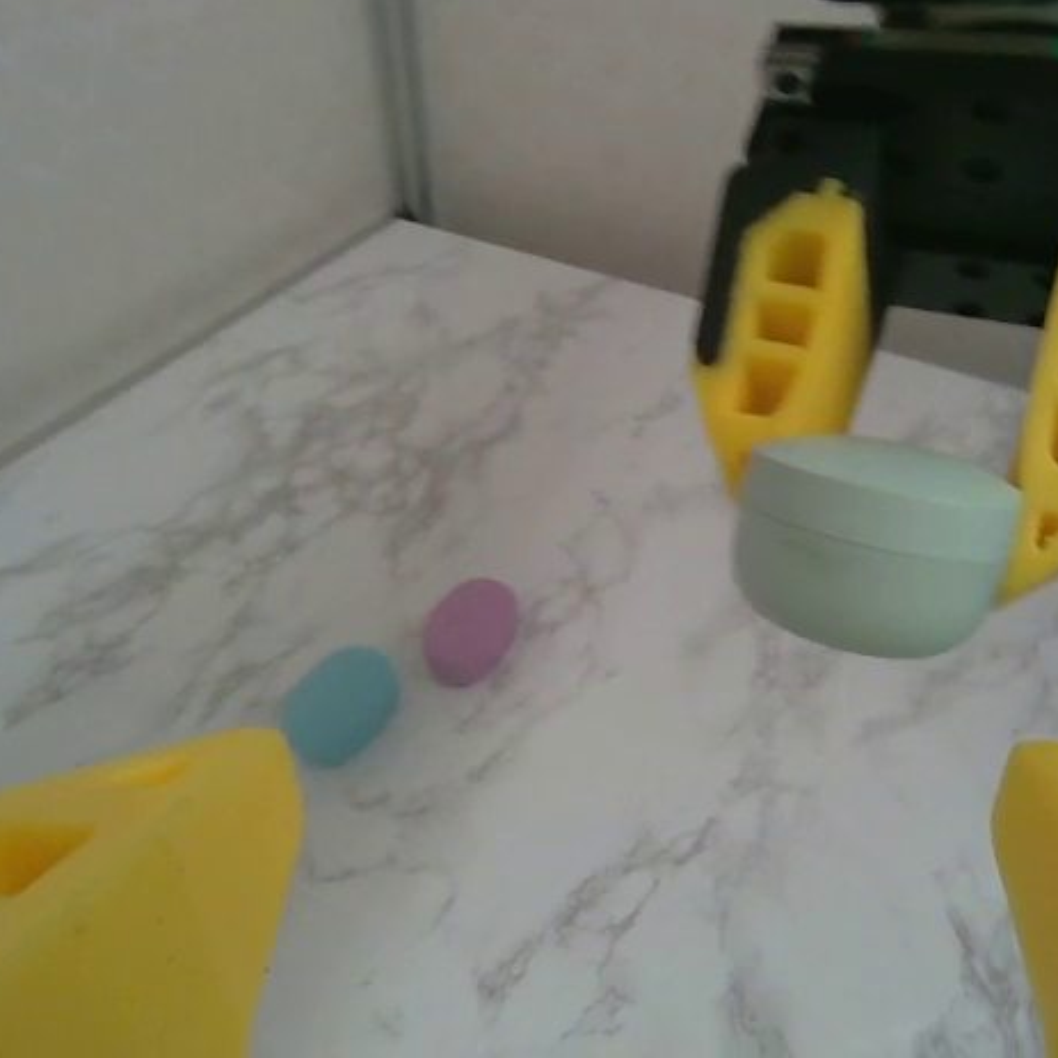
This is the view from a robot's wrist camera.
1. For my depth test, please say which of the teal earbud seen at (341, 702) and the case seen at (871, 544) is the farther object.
the teal earbud
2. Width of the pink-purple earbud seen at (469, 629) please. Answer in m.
about 0.060 meters
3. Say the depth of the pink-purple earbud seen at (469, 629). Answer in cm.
about 45.5 centimeters
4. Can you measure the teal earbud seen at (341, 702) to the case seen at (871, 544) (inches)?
about 14.1 inches
